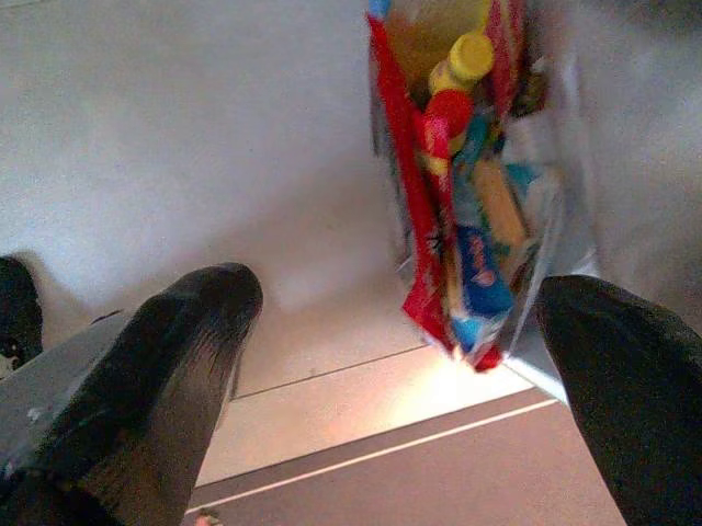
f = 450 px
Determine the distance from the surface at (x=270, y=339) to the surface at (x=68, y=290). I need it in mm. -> Going straight from the surface at (x=270, y=339) to the surface at (x=68, y=290) covers 273 mm.
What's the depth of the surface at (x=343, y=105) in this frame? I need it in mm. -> The distance between the lens and the surface at (x=343, y=105) is 608 mm.
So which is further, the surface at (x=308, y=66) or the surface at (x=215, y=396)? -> As for the surface at (x=308, y=66) and the surface at (x=215, y=396), the farther away is the surface at (x=308, y=66).
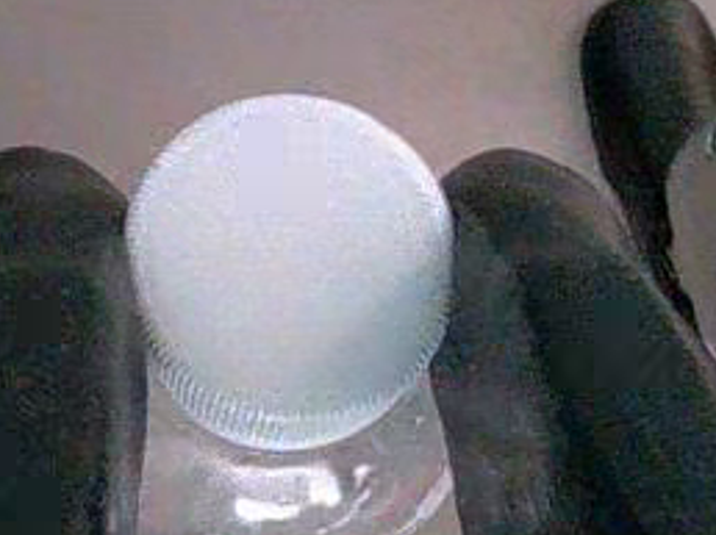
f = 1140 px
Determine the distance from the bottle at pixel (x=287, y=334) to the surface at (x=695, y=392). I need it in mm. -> Going straight from the bottle at pixel (x=287, y=334) to the surface at (x=695, y=392) covers 31 mm.
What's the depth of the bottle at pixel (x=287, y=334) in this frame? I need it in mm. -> The distance between the lens and the bottle at pixel (x=287, y=334) is 88 mm.
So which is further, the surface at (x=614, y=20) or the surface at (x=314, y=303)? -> As for the surface at (x=614, y=20) and the surface at (x=314, y=303), the farther away is the surface at (x=614, y=20).
